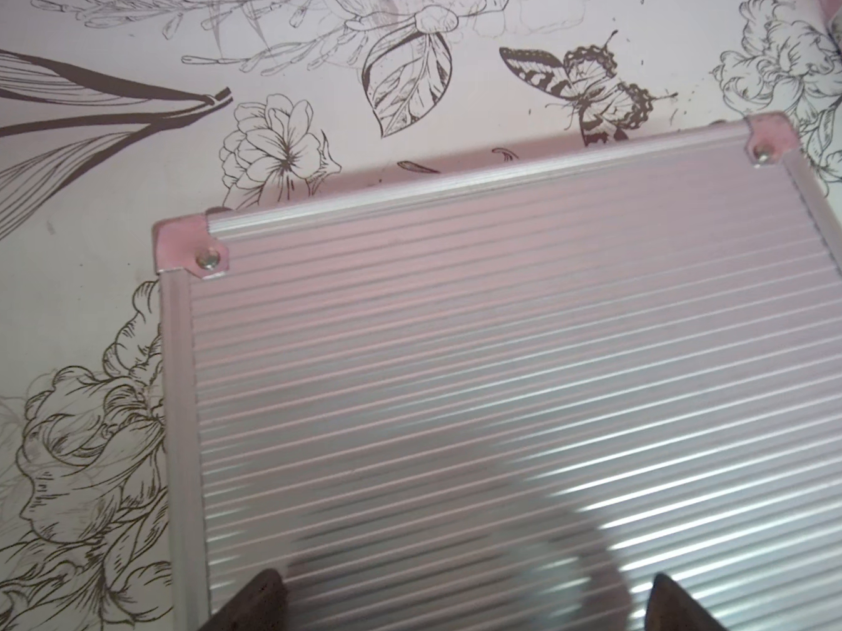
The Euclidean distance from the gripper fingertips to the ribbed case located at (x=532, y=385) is 5.1 cm.
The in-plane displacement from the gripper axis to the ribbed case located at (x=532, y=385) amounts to 1.7 cm right and 3.0 cm up.
